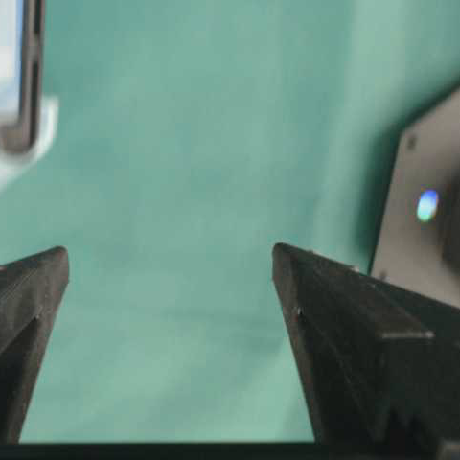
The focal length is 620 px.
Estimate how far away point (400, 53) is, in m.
0.35
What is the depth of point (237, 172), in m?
0.38
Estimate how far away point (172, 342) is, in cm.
40.9
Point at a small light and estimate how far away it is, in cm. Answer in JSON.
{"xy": [434, 205], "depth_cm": 35.5}
